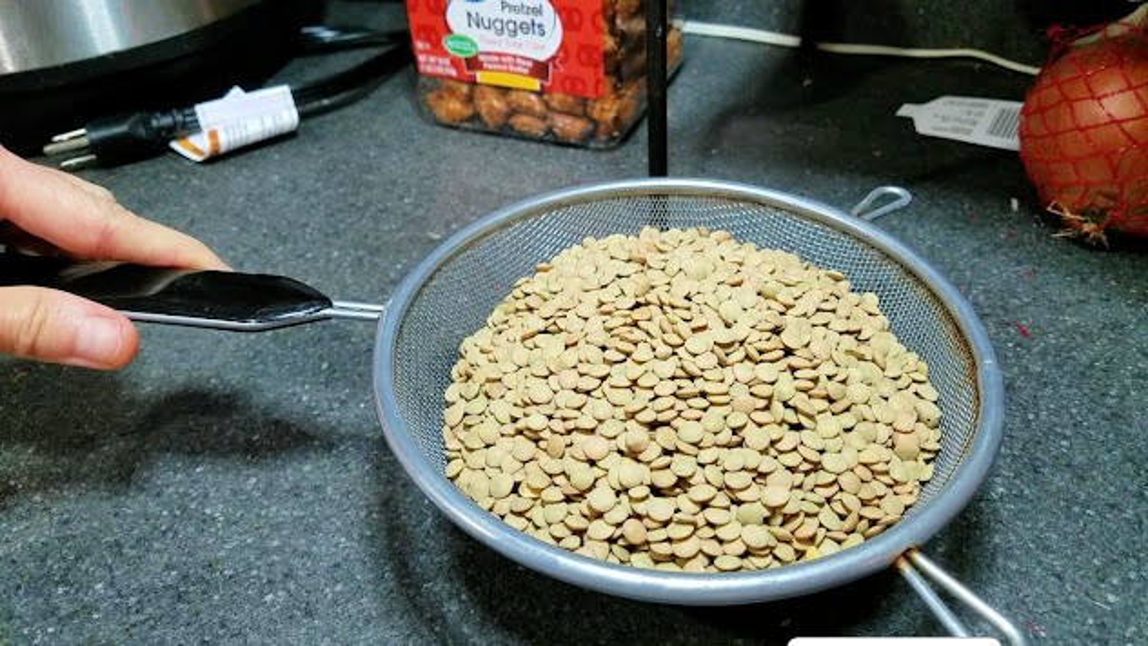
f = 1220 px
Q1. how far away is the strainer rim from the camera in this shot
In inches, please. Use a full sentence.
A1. From where the picture was taken, the strainer rim is about 11in away.

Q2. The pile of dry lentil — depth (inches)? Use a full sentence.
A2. From the look of it, the pile of dry lentil is 13in from the camera.

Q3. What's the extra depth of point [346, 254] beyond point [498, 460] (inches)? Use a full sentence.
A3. How much farther point [346, 254] is than point [498, 460] from the camera: 5in.

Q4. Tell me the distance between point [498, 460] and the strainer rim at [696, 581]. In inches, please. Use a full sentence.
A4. The Euclidean distance from point [498, 460] to the strainer rim at [696, 581] measures 3in.

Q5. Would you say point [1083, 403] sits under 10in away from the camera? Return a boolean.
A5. false

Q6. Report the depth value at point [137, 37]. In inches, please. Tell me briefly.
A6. The distance between the lens and point [137, 37] is 19in.

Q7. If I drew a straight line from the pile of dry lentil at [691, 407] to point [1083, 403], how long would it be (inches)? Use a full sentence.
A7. A straight line from the pile of dry lentil at [691, 407] to point [1083, 403] would be 5in long.

